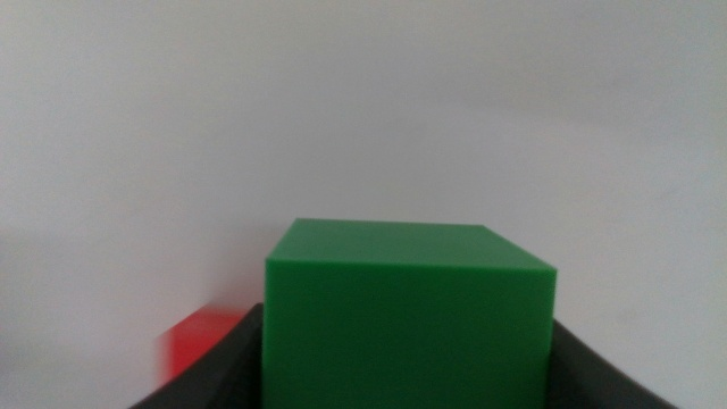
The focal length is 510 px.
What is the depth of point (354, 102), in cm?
25.4
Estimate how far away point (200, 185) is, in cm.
25.3
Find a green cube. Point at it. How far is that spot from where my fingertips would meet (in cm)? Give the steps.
Where the fingertips would meet: at (392, 341), depth ≈ 11.9 cm
Green cube: at (407, 327), depth ≈ 9.4 cm
Forward = object depth - fingertip depth = 9.4 - 11.9 = -2.5 cm
Right of the fingertips ≈ 0.1 cm
Down from the fingertips ≈ -0.9 cm
Total distance = √(forward² + right² + down²) = √((-2.5)² + 0.1² + (-0.9)²) = 2.7 cm
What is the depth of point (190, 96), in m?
0.25
